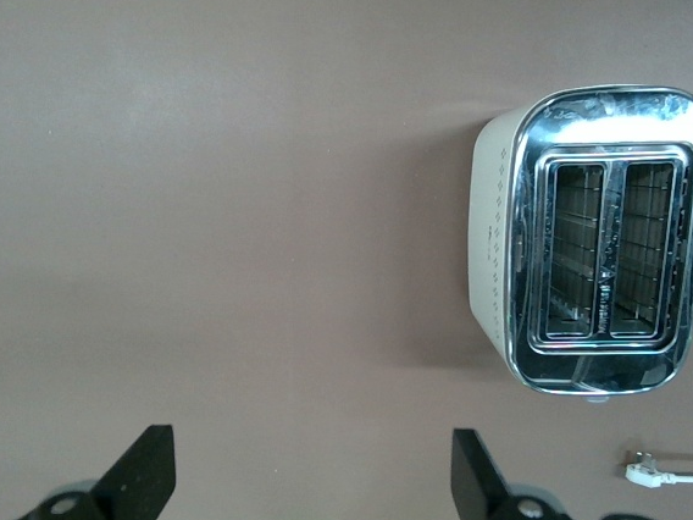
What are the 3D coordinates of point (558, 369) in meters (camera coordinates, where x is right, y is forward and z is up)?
(0.176, 0.389, -0.091)

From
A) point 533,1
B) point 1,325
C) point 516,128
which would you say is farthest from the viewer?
point 1,325

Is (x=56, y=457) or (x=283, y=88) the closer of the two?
(x=283, y=88)

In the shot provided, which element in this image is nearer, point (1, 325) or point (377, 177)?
point (377, 177)

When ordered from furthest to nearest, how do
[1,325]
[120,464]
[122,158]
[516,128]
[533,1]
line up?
1. [1,325]
2. [122,158]
3. [533,1]
4. [516,128]
5. [120,464]

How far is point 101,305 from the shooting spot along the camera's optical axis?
594 mm

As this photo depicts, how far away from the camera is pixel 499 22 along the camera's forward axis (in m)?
0.515

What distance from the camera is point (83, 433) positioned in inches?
24.76

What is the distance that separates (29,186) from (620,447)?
0.809 meters

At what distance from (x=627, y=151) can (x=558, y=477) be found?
45.2cm

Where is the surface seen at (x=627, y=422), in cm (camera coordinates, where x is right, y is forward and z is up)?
(35.8, 59.2, -20.7)

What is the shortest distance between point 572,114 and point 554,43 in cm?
21.2

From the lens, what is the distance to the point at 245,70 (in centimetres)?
53.6

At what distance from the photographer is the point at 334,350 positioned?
59.1cm

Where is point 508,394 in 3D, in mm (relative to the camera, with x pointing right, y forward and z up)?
(204, 592, -170)

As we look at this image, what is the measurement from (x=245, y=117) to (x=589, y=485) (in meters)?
0.636

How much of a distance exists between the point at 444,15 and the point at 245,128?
0.832ft

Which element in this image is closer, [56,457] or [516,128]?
[516,128]

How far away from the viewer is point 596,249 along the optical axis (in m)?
0.385

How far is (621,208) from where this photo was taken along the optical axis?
0.368 metres

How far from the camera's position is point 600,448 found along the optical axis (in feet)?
1.967

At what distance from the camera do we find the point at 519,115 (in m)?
0.386

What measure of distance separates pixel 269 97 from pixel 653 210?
1.318ft
